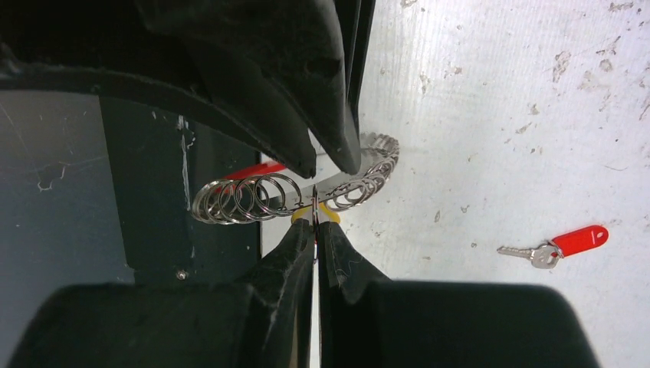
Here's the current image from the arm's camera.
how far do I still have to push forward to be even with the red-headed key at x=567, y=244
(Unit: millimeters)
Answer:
about 63 millimeters
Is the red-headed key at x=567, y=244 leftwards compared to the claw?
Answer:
no
